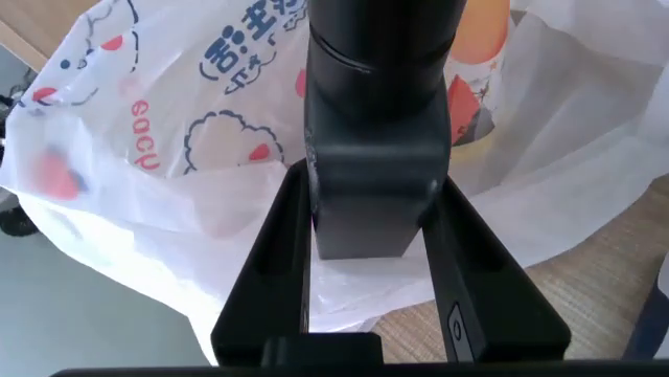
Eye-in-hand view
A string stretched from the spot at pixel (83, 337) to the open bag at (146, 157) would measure 1212 mm.
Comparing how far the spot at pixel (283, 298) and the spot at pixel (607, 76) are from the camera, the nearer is the spot at pixel (283, 298).
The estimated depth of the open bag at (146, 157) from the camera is 230 mm.
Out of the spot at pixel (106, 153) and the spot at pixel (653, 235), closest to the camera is the spot at pixel (653, 235).
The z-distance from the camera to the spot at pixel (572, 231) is 134 mm.
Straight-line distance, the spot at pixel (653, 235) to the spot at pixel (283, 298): 199 mm.
